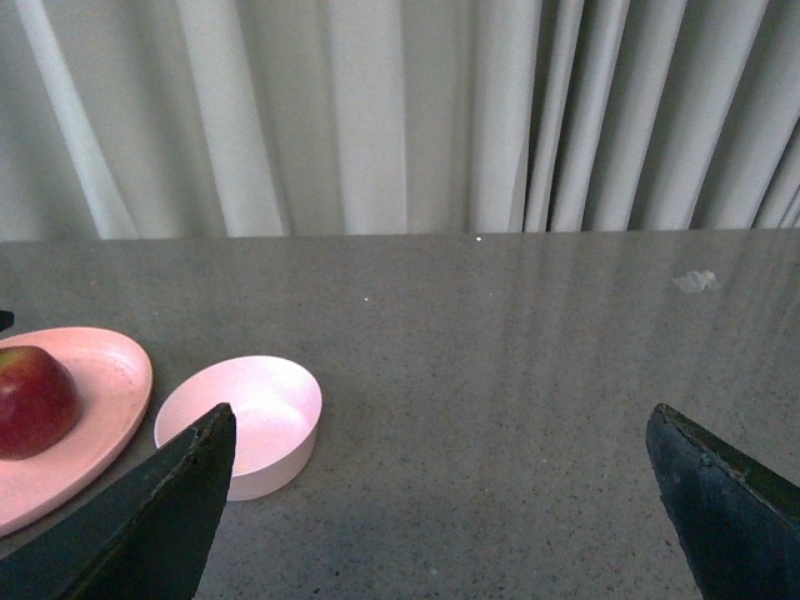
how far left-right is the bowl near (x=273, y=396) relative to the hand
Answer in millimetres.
Left 117 mm.
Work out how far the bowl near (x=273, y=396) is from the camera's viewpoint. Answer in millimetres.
Approx. 423 mm.
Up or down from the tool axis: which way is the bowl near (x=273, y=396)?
Down.
